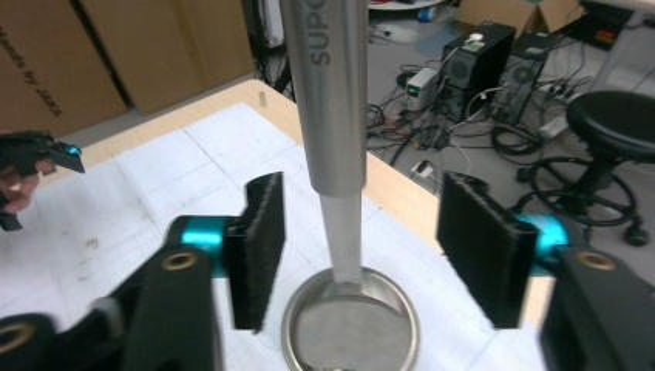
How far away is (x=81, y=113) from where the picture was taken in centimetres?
173.1

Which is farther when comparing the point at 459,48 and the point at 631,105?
the point at 459,48

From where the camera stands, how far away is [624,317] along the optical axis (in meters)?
0.050

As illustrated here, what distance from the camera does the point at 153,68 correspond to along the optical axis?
176.5 centimetres

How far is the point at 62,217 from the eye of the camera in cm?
49.4

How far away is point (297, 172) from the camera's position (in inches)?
21.10

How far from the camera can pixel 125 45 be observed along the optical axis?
162.8 centimetres

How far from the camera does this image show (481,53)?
4.678 ft

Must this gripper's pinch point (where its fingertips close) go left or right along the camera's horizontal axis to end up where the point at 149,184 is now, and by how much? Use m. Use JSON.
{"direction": "left", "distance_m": 0.293}

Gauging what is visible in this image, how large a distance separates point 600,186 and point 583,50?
1619mm

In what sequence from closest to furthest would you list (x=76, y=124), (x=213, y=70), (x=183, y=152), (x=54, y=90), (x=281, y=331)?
1. (x=281, y=331)
2. (x=183, y=152)
3. (x=54, y=90)
4. (x=76, y=124)
5. (x=213, y=70)

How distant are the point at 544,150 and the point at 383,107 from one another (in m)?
0.786

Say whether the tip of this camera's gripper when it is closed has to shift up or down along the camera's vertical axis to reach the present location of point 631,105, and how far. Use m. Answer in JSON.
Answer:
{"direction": "up", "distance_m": 0.227}

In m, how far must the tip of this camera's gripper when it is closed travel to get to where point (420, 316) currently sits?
0.302

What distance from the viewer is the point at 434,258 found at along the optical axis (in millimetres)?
414

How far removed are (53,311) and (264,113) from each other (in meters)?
0.461

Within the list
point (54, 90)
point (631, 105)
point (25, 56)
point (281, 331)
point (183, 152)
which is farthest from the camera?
point (54, 90)

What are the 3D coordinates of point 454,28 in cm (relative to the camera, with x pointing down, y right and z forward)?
(-116.0, 94.7, 247.7)

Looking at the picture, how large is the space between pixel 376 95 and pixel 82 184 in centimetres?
161.9

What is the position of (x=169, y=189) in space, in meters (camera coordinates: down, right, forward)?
(0.007, -0.247, 0.524)

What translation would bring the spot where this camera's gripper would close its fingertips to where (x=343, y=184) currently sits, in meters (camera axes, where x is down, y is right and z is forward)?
(-0.007, 0.001, 0.081)

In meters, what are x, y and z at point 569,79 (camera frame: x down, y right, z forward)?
(-0.576, 1.323, 1.821)

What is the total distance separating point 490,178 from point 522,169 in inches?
5.05

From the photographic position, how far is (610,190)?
132.8cm

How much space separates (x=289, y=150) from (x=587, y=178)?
1.026 m

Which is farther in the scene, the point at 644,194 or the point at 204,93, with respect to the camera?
the point at 204,93

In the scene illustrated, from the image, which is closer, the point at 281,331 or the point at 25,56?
the point at 281,331
